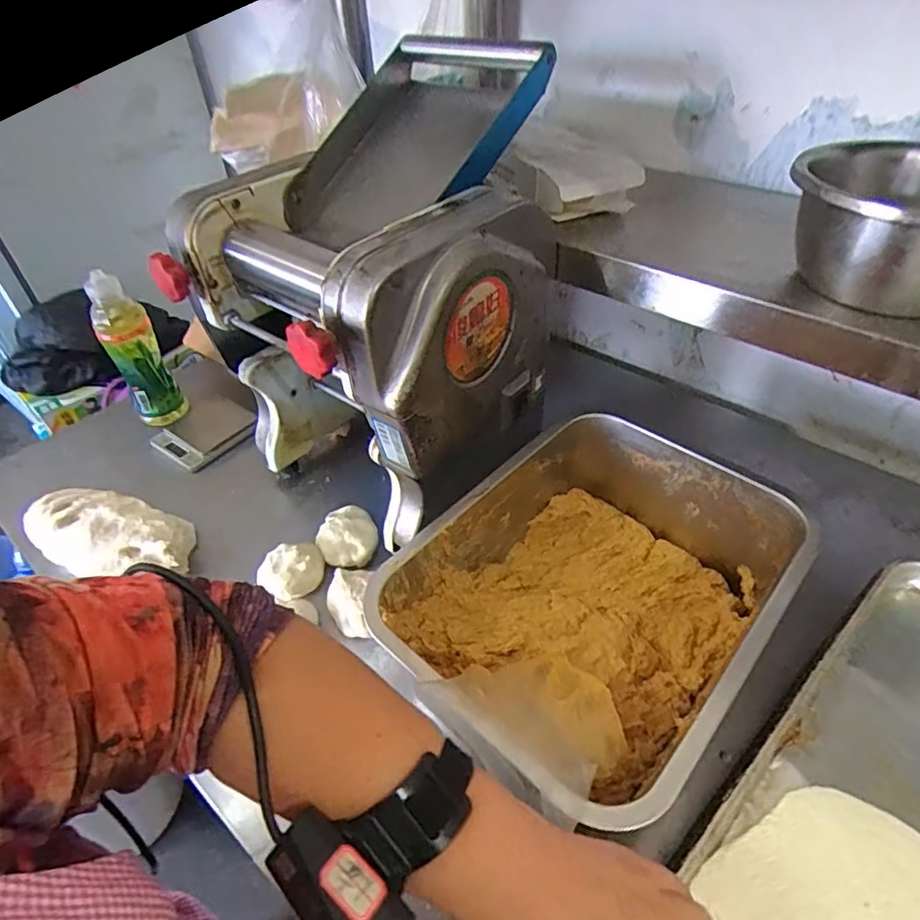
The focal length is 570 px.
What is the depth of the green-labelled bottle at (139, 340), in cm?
80.8
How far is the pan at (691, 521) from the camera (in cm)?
51.6
